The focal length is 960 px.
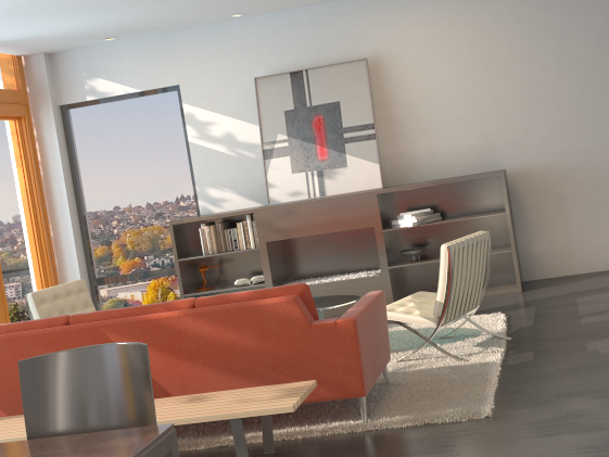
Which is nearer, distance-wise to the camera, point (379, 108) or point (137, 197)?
point (379, 108)

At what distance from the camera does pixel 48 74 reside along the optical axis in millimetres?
10614

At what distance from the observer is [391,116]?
9861mm

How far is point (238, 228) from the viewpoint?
9697 mm

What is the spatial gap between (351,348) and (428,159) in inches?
192

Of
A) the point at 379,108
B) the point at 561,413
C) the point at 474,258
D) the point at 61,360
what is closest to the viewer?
the point at 61,360

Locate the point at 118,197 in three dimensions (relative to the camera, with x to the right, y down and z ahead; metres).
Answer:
(-2.02, -0.35, 10.74)

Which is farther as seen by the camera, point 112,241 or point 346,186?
point 112,241

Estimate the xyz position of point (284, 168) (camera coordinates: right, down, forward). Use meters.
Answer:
(-0.20, -0.61, 9.86)

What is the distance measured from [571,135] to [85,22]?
4.83m

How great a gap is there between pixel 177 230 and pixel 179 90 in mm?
1584

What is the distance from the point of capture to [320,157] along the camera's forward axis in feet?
32.1

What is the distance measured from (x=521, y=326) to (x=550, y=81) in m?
3.10

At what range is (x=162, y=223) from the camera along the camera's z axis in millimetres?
10655

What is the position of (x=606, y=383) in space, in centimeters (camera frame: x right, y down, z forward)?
(171, 88, 539)

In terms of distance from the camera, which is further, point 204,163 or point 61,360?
point 204,163

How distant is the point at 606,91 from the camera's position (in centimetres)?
932

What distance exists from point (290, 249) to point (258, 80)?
1828mm

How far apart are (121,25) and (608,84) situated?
4.85m

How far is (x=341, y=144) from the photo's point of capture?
31.9 feet

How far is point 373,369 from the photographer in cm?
559

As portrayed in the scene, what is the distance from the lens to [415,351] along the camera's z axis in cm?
660

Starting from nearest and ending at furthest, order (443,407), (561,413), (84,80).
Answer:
(561,413) < (443,407) < (84,80)
